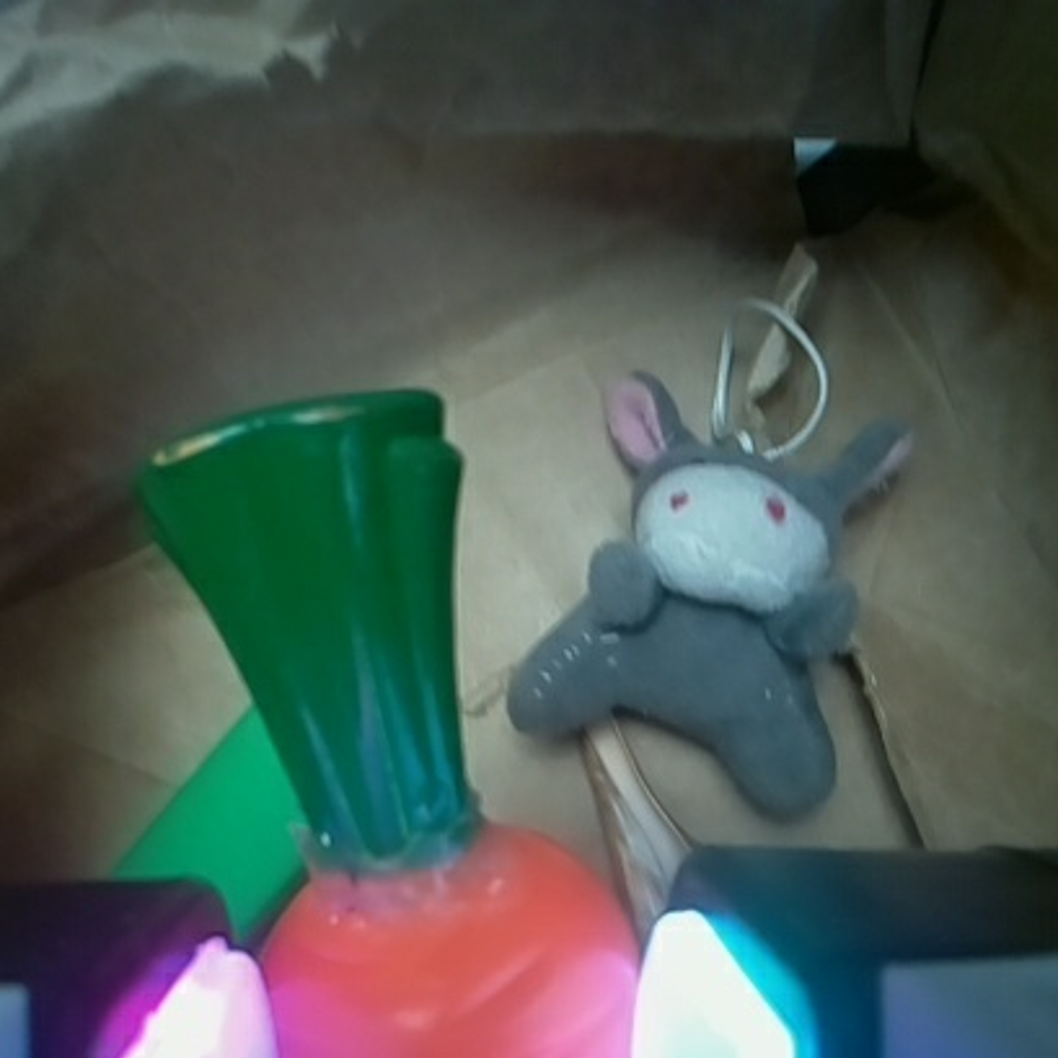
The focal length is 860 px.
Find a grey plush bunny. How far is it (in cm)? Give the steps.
Location: (699, 627)
Endpoints: (590, 566), (853, 625)
Apparent span = √((853 − 590)² + (625 − 566)²) = 270 px
Actual span ≈ 4.7 cm
Depth = focal length × actual span / apparent span = 860 × 4.7 / 270 = 15.0 cm
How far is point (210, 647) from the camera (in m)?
0.18
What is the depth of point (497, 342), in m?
0.19
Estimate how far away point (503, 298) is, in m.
0.19
